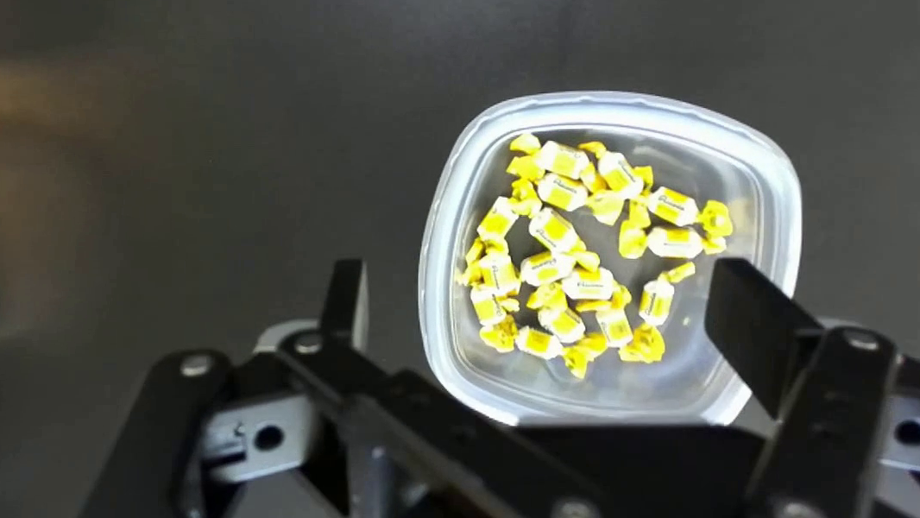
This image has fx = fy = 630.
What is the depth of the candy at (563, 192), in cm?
32.8
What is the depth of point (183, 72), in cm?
36.1
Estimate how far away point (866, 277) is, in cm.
34.0
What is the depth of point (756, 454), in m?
0.089
